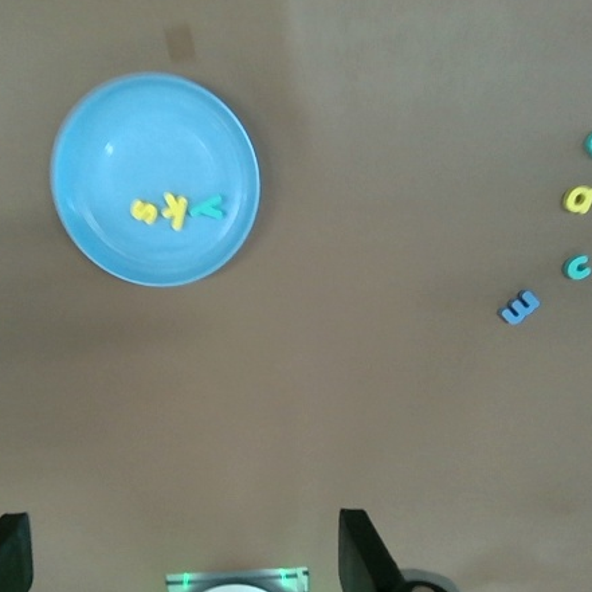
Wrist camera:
**Question:** I need the width of the blue plate at 145,137. Roughly is fine. Tell me briefly.
**Answer:** In reality, the blue plate at 145,137 is 198 mm wide.

**Question:** How far from the camera would you say the blue plate at 145,137 is? Roughly is fine. Tell me briefly.
**Answer:** The range from the camera to the blue plate at 145,137 is 502 mm.

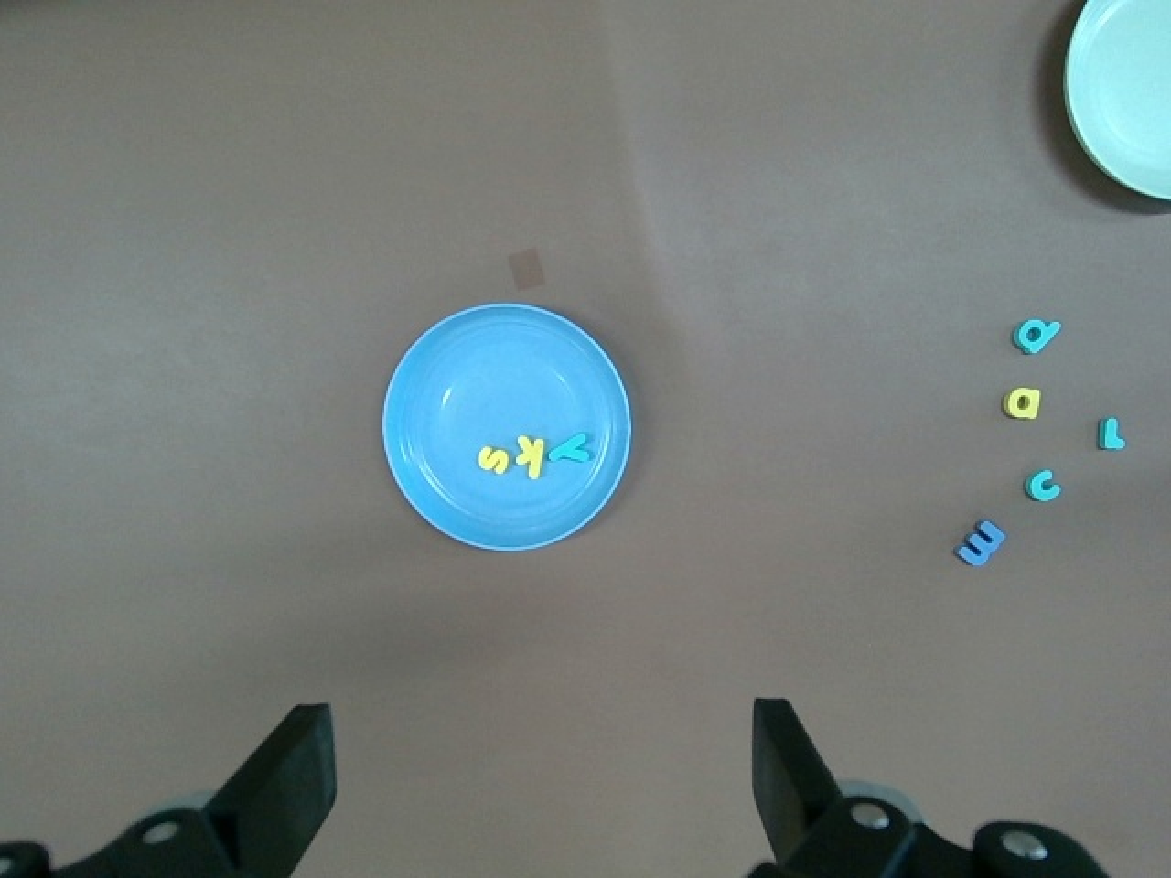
**Question:** How far from the camera would you say the blue plate at 505,416 is? Roughly is fine. Tell me briefly.
**Answer:** The range from the camera to the blue plate at 505,416 is 586 mm.

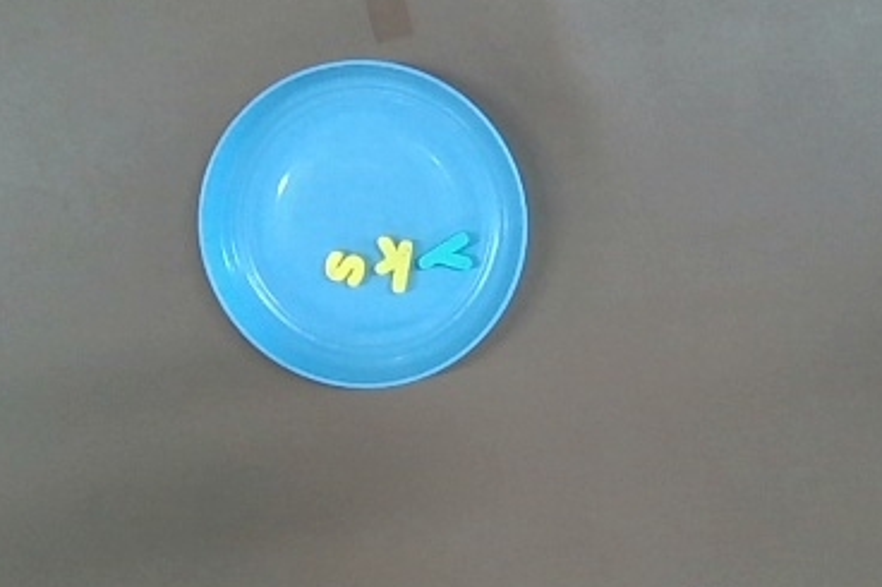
**Question:** How far from the camera would you say the blue plate at 355,154 is? Roughly is fine. Tell me briefly.
**Answer:** The range from the camera to the blue plate at 355,154 is 575 mm.

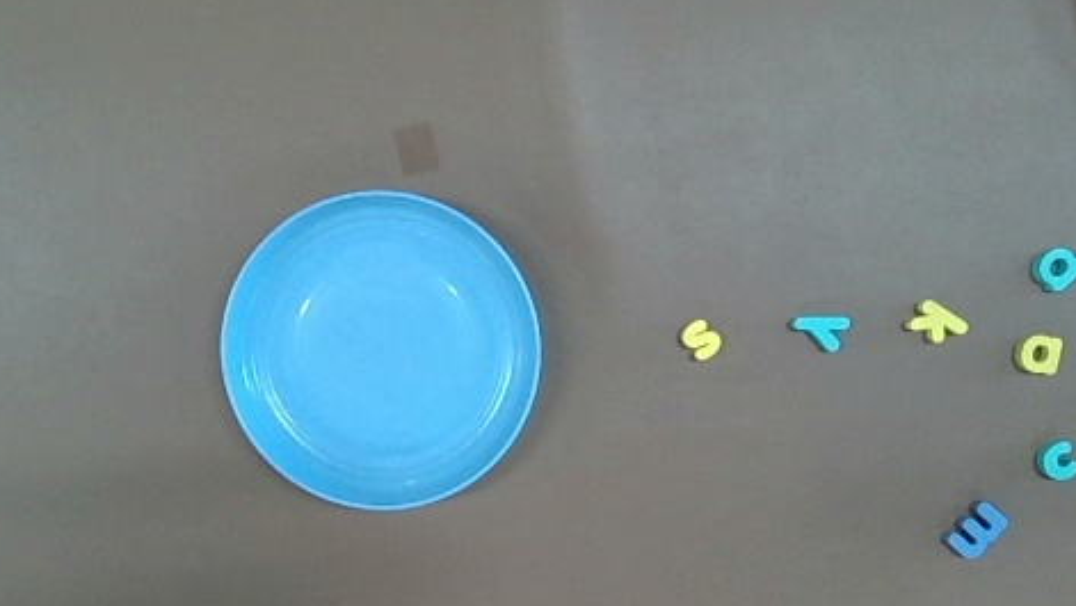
**Question:** How far from the camera would you say the blue plate at 380,332 is? Roughly is fine. Tell me briefly.
**Answer:** The range from the camera to the blue plate at 380,332 is 568 mm.

